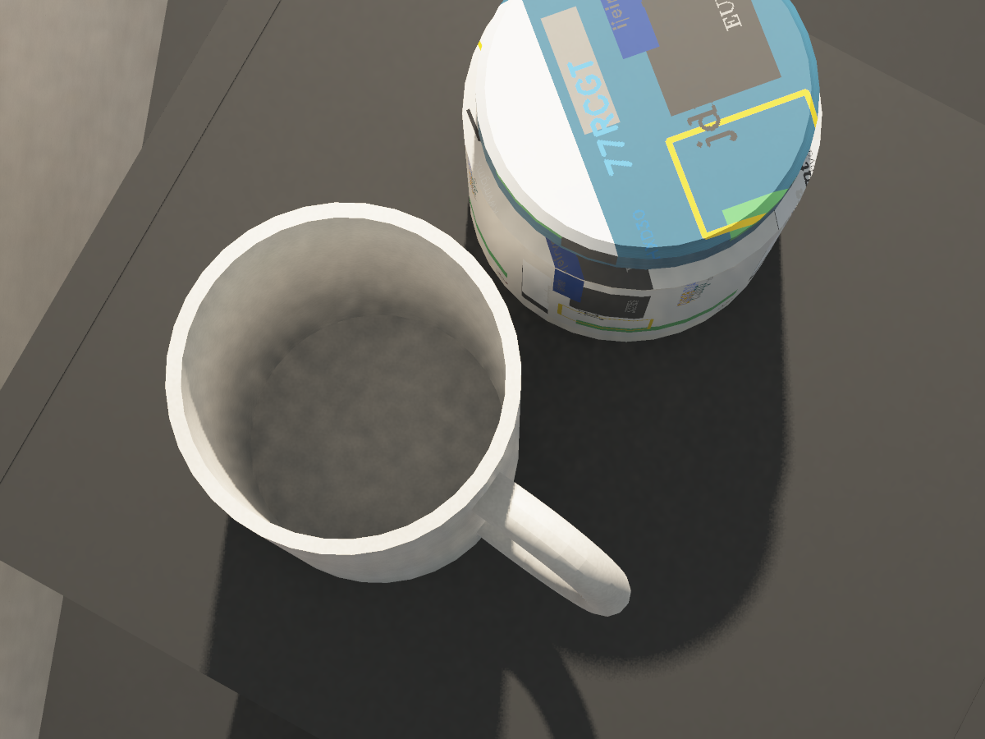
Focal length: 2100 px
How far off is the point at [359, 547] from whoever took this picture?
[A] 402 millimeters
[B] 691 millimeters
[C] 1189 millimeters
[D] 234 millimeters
[A] 402 millimeters
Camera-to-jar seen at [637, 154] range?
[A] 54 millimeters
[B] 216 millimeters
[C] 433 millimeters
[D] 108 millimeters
[C] 433 millimeters
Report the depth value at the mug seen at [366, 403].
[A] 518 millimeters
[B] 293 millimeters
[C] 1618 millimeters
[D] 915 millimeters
[A] 518 millimeters
